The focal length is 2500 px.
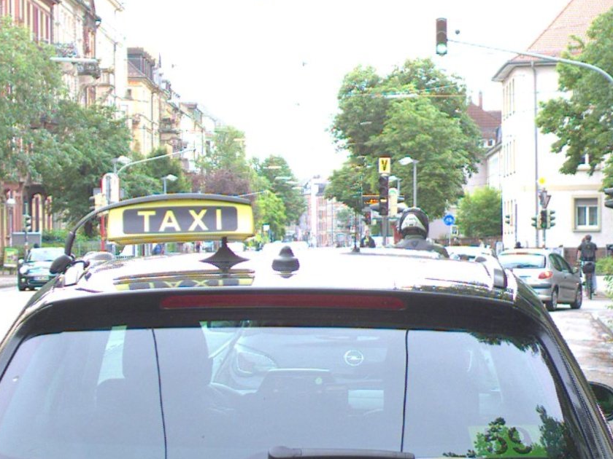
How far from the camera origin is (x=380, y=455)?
492 cm

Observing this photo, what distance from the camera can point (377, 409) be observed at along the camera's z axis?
490 cm

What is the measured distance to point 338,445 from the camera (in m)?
4.87

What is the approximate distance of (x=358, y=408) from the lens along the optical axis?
4898 millimetres
